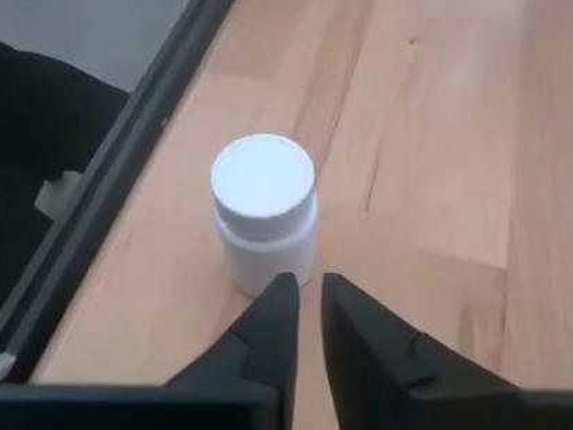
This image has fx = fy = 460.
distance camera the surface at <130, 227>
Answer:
It's roughly 23.6 cm from the lens.
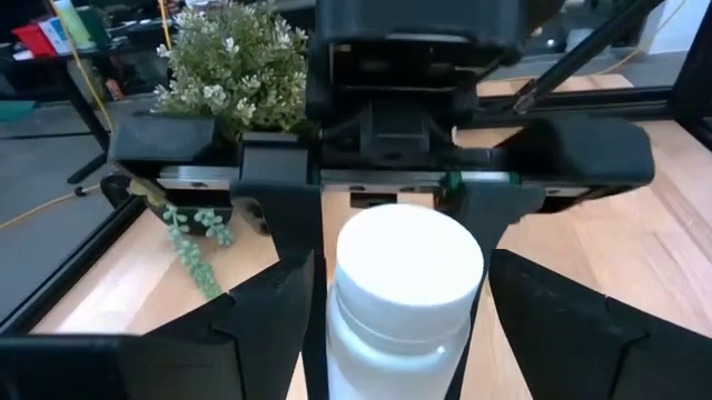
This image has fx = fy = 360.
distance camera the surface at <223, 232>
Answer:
It's roughly 39.3 cm from the lens.
